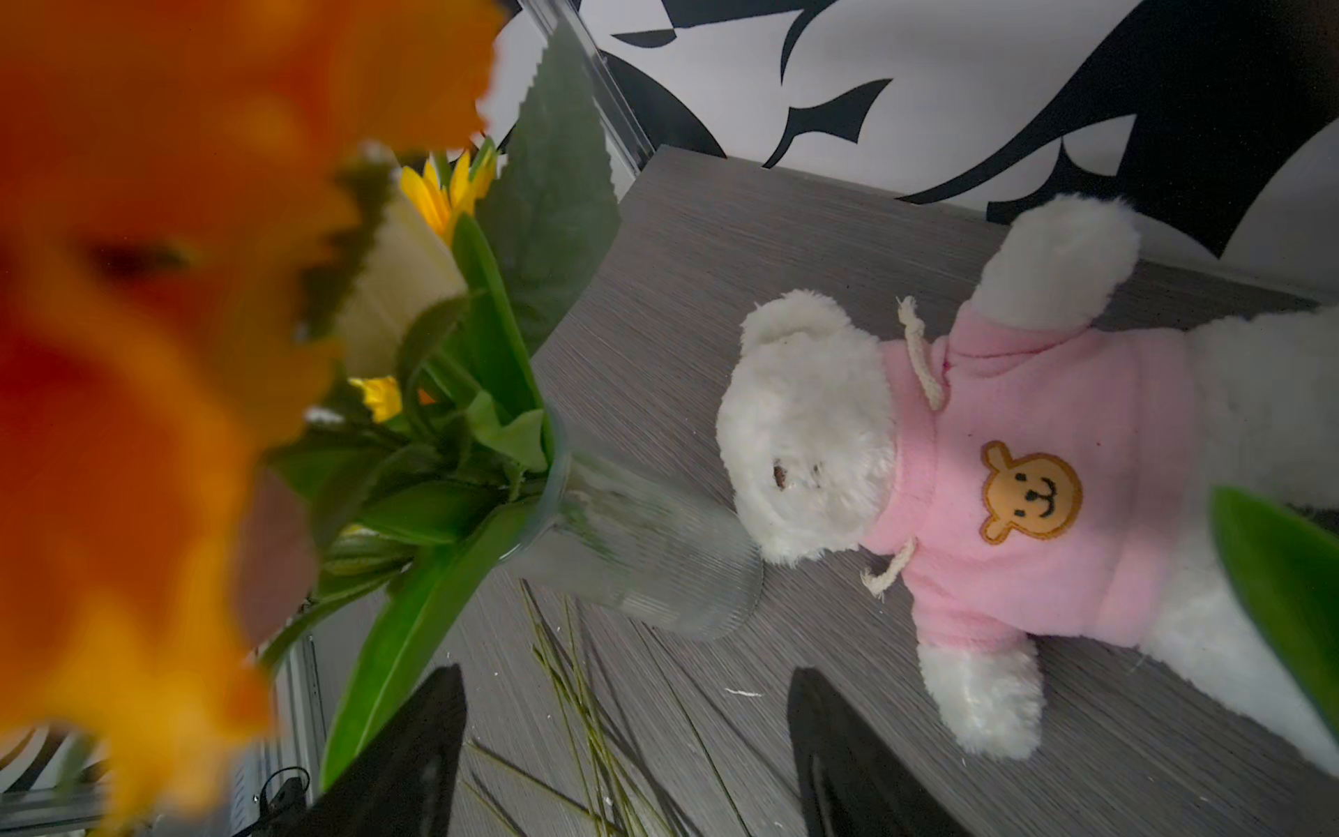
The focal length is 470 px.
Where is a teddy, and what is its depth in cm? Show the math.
Location: (1020, 451)
Edges: (1027, 212), (1027, 755)
Size in pixels = 755 - 212 = 543 px
Actual size: about 20.6 cm
Distance from the camera = focal length * actual size / size in pixels = 470 * 20.6 / 543 = 17.8 cm
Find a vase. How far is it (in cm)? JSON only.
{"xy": [625, 538], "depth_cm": 21.1}
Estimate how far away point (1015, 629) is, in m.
0.20
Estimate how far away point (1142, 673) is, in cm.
20.7
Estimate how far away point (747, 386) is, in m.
0.26
